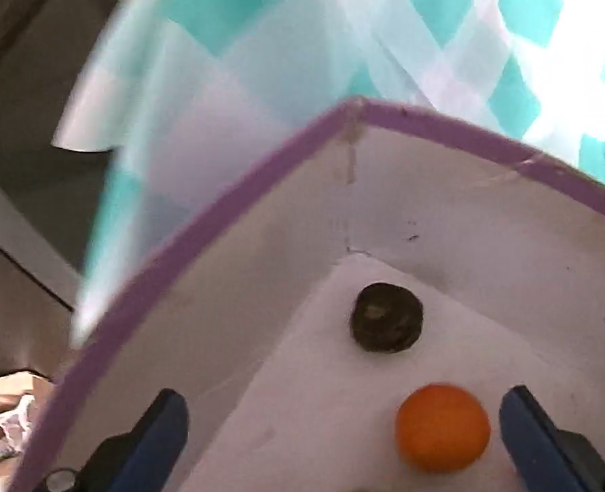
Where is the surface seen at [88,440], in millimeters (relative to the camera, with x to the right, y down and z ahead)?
(-75, 64, 119)

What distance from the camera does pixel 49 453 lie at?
0.106 m

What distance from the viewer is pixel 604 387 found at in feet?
0.633

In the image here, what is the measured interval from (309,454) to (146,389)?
10.1 cm

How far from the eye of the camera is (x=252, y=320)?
0.196m

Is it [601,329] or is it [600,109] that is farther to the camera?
[600,109]

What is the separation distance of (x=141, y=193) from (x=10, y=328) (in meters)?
0.589

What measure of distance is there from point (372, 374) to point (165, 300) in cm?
12.8

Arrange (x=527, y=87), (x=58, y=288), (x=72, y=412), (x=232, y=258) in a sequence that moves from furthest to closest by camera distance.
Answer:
(x=58, y=288) → (x=527, y=87) → (x=232, y=258) → (x=72, y=412)

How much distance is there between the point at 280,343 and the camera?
0.230m

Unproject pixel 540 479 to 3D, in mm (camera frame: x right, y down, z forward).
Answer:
(59, 58, 81)

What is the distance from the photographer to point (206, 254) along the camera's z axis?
0.145m

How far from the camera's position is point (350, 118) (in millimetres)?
169

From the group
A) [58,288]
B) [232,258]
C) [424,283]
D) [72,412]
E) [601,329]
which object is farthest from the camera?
[58,288]

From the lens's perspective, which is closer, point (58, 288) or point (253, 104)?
point (253, 104)

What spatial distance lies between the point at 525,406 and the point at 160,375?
4.96 inches

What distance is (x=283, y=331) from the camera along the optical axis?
9.10 inches

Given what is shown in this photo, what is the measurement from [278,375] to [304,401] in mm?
20

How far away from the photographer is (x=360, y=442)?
0.200 meters

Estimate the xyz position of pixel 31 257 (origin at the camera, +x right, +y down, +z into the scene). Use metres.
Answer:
(-0.331, 0.007, 0.431)

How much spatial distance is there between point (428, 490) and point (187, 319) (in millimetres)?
148

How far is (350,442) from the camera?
200mm
